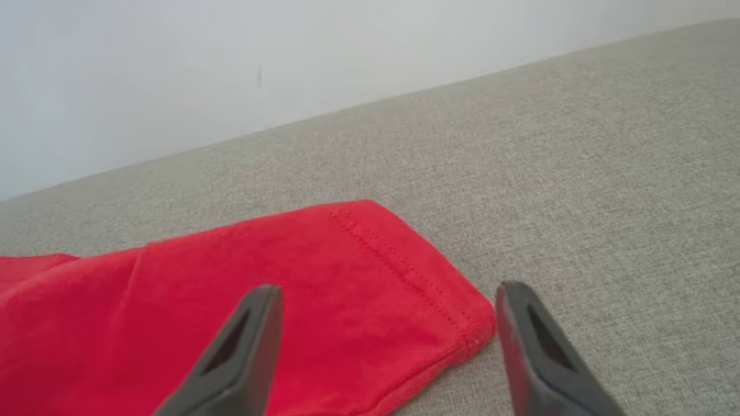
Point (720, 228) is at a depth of 7.7 in.
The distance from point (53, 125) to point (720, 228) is 23.1 in.
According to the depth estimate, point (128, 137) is 22.5 in from the camera.
